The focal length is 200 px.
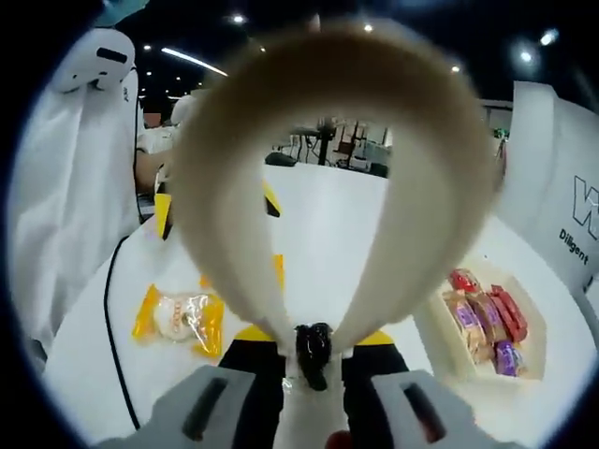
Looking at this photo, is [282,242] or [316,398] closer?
[316,398]

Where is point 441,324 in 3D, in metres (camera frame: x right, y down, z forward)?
(0.112, 0.078, 0.128)

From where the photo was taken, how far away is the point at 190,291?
5.53 inches

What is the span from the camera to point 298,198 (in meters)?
0.353

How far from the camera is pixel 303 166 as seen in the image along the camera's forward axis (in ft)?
2.005

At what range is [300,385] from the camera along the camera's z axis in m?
0.096

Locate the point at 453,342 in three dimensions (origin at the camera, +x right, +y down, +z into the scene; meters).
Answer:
(0.111, 0.085, 0.105)

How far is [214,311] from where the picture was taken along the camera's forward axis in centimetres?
12.2

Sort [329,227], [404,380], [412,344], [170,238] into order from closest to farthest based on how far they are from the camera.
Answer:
[404,380] < [412,344] < [170,238] < [329,227]

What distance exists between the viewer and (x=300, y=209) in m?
0.317

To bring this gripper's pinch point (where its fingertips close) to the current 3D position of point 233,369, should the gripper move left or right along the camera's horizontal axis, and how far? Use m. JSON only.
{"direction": "left", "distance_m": 0.039}

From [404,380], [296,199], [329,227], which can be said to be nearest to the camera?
[404,380]

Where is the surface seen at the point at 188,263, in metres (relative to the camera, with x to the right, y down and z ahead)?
(-0.120, 0.030, 0.168)

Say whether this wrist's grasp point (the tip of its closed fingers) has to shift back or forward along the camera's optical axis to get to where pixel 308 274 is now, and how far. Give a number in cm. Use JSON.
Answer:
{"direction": "forward", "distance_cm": 6.0}

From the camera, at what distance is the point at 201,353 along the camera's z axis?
0.098 m

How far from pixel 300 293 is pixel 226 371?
11.5cm

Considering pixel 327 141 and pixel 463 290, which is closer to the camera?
pixel 463 290

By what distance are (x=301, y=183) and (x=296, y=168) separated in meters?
0.144

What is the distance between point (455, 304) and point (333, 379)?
0.131 metres

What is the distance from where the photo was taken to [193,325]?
0.104 meters

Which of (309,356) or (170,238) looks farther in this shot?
(170,238)

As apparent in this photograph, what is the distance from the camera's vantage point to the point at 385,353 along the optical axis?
7.1cm

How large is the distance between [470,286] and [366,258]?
0.139 m

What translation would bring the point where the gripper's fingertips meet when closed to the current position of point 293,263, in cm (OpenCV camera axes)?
(-2.8, -2.4, 7.1)

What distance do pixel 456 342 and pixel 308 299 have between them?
5.10 inches

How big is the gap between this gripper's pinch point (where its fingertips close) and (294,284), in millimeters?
52
